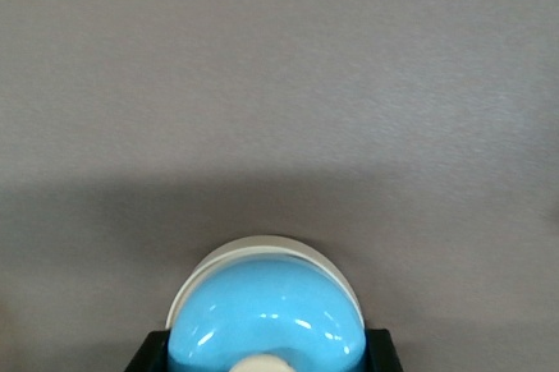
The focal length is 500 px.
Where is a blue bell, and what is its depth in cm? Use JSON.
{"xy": [267, 354], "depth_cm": 12.1}
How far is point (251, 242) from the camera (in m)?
0.155
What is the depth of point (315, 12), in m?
0.159
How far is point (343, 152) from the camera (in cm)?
16.0
